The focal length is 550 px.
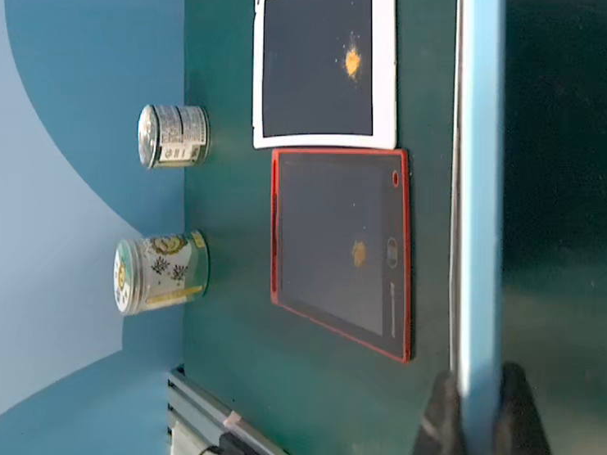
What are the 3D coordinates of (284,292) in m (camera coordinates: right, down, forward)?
(-0.011, 0.055, 0.595)

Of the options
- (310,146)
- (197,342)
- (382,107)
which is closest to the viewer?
(382,107)

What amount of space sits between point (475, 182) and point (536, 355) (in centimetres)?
26.8

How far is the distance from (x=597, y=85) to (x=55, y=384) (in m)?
0.800

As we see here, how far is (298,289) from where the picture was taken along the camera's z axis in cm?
56.9

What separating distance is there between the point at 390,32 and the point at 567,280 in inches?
8.83

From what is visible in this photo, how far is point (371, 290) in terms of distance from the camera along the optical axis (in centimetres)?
45.9

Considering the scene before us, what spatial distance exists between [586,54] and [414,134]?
155mm

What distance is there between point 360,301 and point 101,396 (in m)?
0.539

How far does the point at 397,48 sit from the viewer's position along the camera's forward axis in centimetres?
41.0

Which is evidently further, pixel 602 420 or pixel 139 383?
pixel 139 383

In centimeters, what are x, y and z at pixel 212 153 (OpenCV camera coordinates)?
(-10.8, -9.4, 76.5)

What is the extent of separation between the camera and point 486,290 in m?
0.084

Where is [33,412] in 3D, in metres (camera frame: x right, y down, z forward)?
(-0.312, 0.198, 0.872)

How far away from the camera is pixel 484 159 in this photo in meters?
0.083

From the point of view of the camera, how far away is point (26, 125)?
819mm

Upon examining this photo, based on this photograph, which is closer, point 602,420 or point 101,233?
point 602,420

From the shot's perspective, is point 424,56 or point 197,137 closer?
point 424,56

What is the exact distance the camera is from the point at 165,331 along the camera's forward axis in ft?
3.022

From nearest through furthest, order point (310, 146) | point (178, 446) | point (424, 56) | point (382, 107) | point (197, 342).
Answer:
point (424, 56)
point (382, 107)
point (310, 146)
point (197, 342)
point (178, 446)

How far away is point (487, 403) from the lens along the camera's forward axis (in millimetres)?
86

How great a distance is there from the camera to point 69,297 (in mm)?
868

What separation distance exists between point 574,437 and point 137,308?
579mm
